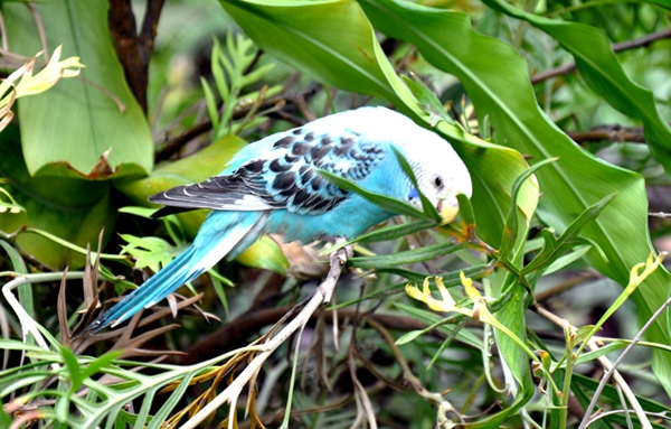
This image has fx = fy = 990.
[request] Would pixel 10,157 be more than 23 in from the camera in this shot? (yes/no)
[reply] no
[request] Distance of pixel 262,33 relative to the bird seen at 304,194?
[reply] 2.7 in
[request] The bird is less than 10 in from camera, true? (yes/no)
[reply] no
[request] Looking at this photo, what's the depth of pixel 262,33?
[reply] 15.7 in
